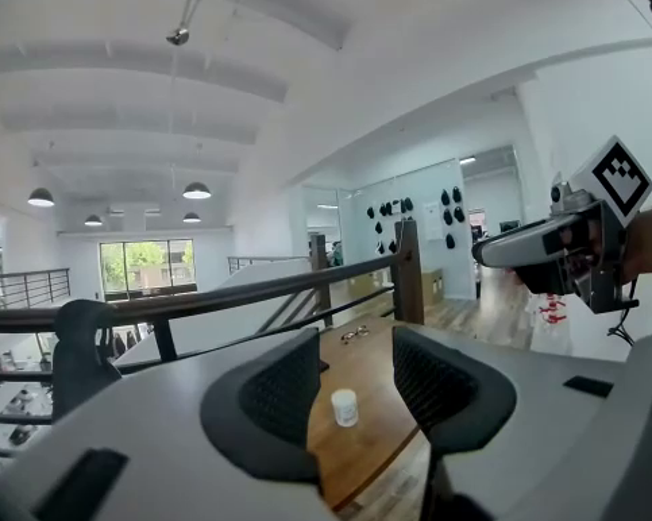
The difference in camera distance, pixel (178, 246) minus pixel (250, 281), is 333 cm.
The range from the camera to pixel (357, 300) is 126 cm.
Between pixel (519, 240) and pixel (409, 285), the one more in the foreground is pixel (519, 240).
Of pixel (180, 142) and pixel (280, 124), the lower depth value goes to pixel (280, 124).
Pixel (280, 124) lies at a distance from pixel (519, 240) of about 386 cm.
